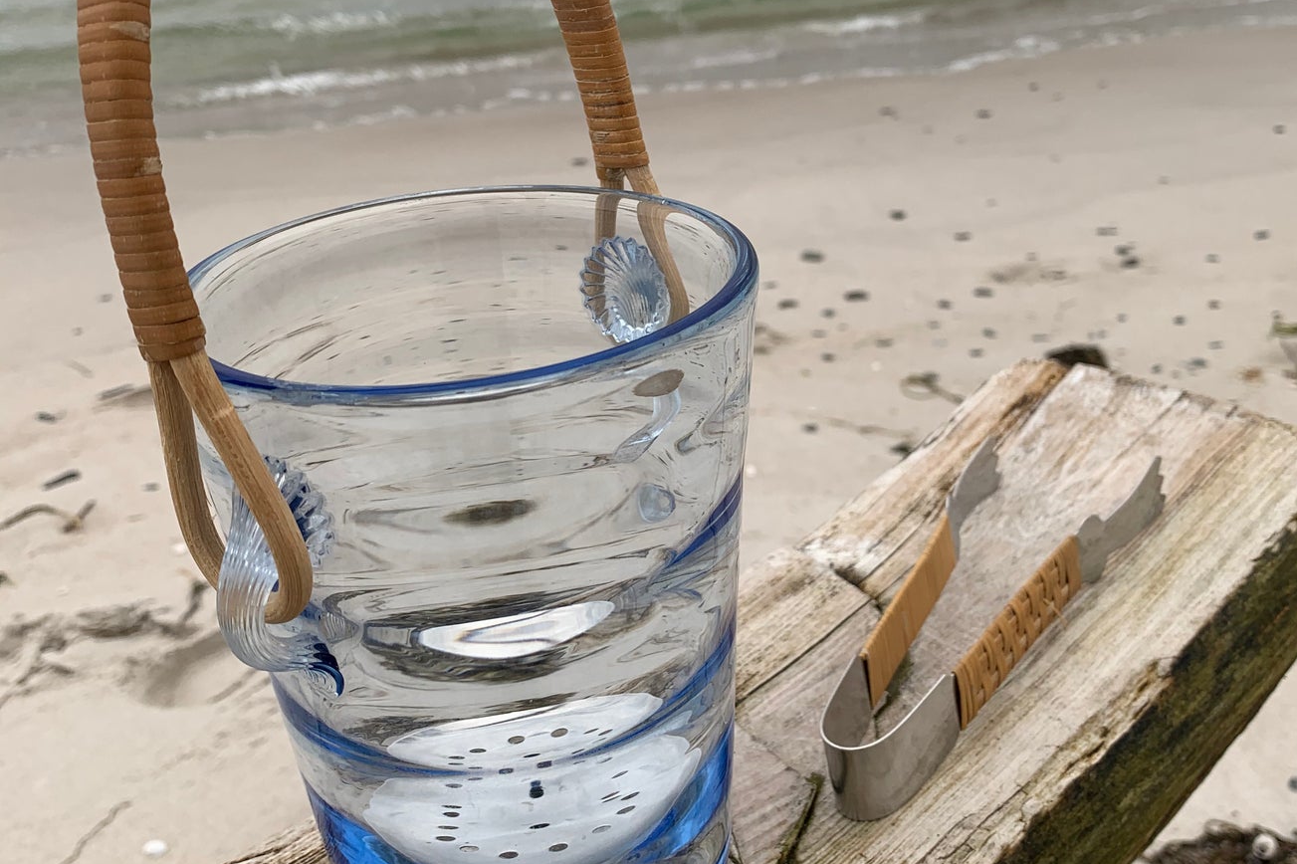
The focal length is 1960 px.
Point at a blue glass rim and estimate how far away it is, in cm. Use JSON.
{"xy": [496, 381], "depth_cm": 37.2}
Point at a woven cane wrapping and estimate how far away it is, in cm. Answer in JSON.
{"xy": [125, 49], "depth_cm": 35.6}
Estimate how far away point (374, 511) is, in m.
0.387
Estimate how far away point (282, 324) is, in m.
0.449
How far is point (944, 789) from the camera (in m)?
0.553
